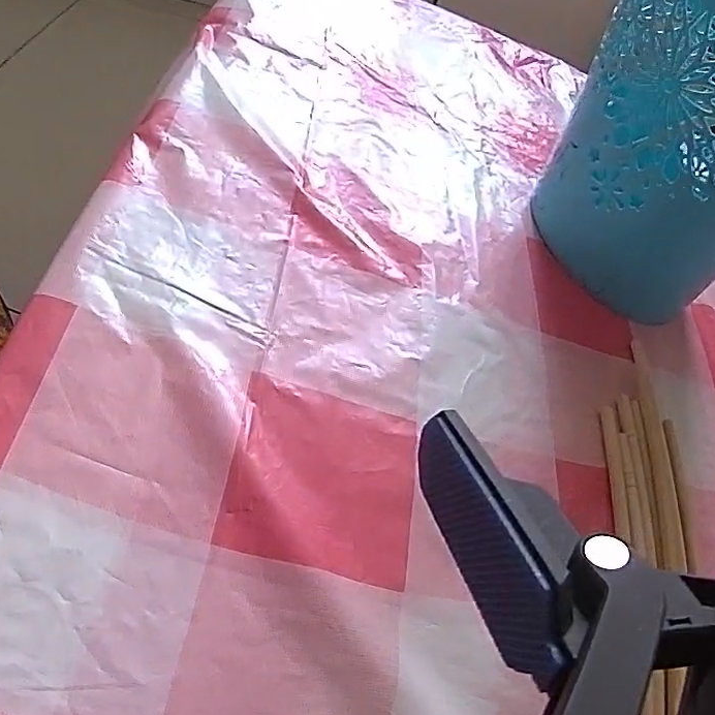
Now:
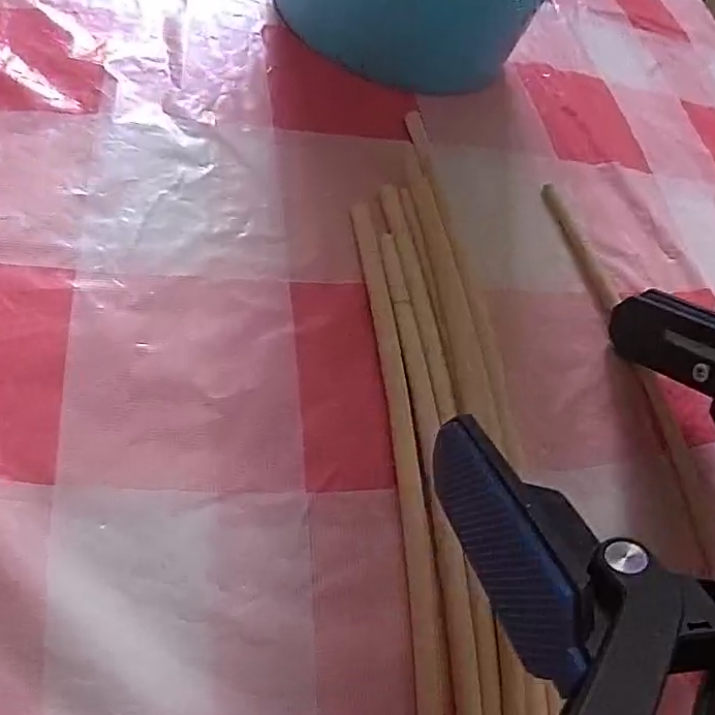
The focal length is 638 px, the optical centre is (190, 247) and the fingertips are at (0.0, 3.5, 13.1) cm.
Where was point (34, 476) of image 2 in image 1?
[388, 584]
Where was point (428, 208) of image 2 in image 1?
[650, 418]
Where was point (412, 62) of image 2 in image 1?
[637, 296]
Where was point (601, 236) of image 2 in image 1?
out of view
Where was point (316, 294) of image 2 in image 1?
[572, 472]
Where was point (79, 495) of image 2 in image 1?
[419, 601]
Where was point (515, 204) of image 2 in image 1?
[688, 420]
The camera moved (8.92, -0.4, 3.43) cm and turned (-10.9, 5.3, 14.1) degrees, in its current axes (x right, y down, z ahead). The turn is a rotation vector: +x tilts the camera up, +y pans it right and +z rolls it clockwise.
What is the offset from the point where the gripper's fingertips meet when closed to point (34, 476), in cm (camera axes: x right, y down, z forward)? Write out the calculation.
Same point in image 1: (388, 584)
Lens distortion: too large to triangulate
Depth by eye ≈ 13.0 cm
Right of the camera ≈ -3.4 cm
Down from the camera ≈ 5.0 cm
From the fingertips = (right, down, depth) - fingertips = (-3.4, 5.0, 13.0) - (0.0, 3.5, 13.1) = (-3.4, 1.5, -0.1) cm
Between the fingers? maybe
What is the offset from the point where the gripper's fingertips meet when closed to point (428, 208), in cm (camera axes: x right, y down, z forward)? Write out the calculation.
Same point in image 1: (650, 418)
Lens distortion: too large to triangulate
Depth by eye ≈ 18.6 cm
Right of the camera ≈ 7.3 cm
Down from the camera ≈ -1.2 cm
From the fingertips = (right, down, depth) - fingertips = (7.3, -1.2, 18.6) - (0.0, 3.5, 13.1) = (7.3, -4.7, 5.5) cm
Between the fingers? no
